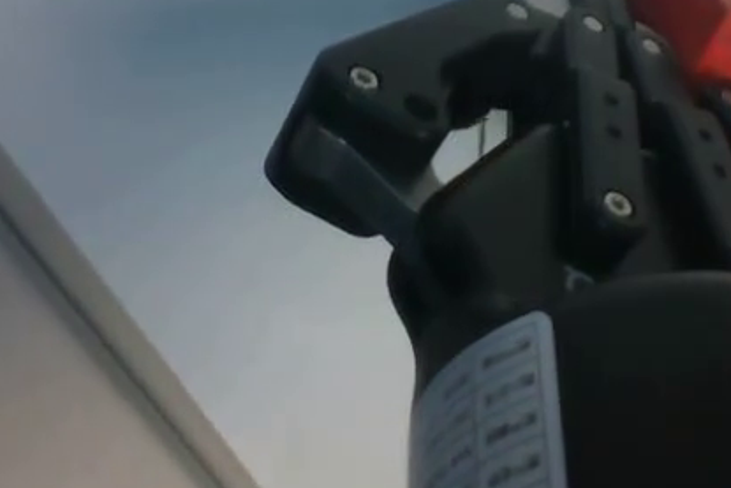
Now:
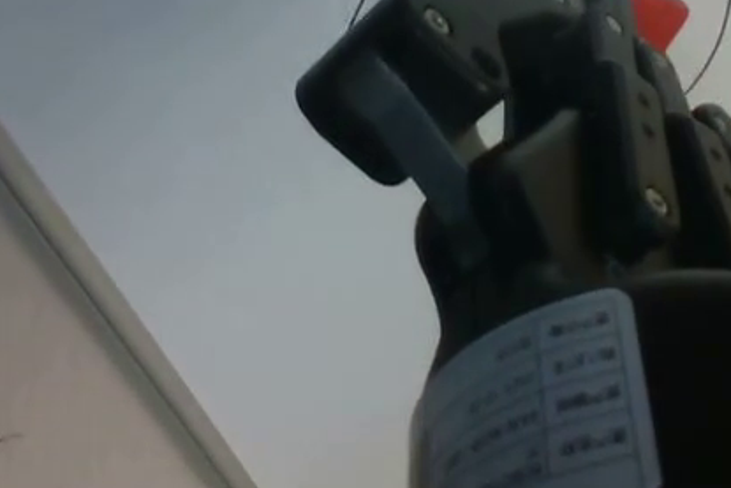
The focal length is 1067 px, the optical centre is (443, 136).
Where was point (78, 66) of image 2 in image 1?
[144, 139]
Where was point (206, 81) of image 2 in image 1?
hidden
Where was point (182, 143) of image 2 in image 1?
[272, 229]
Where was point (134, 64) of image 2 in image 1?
[215, 137]
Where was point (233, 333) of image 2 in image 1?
[327, 438]
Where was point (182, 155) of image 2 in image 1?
[272, 243]
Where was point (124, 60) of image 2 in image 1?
[202, 133]
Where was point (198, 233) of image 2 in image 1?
[288, 329]
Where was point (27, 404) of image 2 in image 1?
out of view
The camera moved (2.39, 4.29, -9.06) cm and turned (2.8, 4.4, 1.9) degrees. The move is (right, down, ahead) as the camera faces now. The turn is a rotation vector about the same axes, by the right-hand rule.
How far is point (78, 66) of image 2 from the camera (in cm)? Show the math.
Match in image 1: (144, 139)
Lens distortion: small
Without the rotation = (144, 139) rotated by (-2.8, -4.4, -1.9) degrees = (54, 204)
Shift in y = 204 - 66 = 138 px
Pixels from centre = 204 - 136 = 68 px
Depth = (focal length * move down - pixels from centre * move ahead) / shift = (1067 * 4.29 - 68 * (-9.06)) / 138 = (4577.43 - (-616.08)) / 138 = 5193.51 / 138 = 37.6 cm
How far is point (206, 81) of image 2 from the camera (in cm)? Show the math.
Match in image 1: hidden, so can't triangulate
Depth ≈ 39.1 cm
